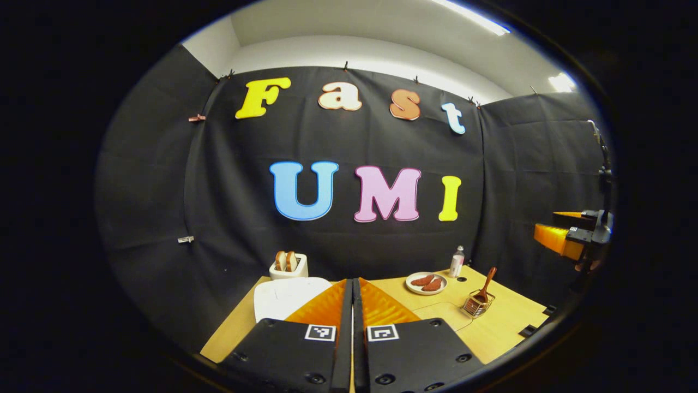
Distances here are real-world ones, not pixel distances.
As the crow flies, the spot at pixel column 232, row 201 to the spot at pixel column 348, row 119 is 0.764 metres.
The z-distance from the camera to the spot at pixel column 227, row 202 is 0.732 metres.
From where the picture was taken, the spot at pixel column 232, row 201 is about 0.740 metres away.
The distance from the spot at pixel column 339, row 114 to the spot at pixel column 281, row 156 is 0.389 metres.
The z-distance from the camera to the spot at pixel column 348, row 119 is 0.819 metres.
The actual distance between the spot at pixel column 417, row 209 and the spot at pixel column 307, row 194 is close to 0.568 metres.
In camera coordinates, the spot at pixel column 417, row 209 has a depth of 0.865 metres.
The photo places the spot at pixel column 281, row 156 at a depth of 0.783 metres.
